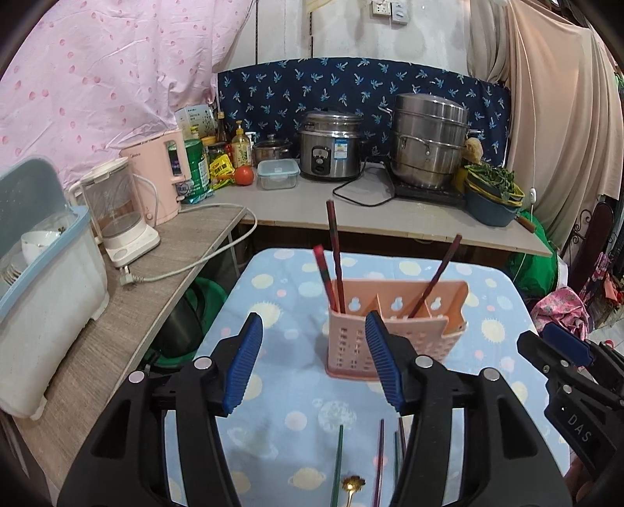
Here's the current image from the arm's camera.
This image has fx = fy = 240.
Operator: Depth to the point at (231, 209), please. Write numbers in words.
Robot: six hundred thirty-eight millimetres
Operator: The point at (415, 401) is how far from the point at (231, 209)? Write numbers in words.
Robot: six hundred fifty-six millimetres
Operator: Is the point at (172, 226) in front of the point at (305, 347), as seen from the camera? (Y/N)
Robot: N
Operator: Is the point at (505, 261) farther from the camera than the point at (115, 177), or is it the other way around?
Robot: the point at (505, 261)
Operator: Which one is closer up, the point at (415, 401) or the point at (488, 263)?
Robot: the point at (415, 401)
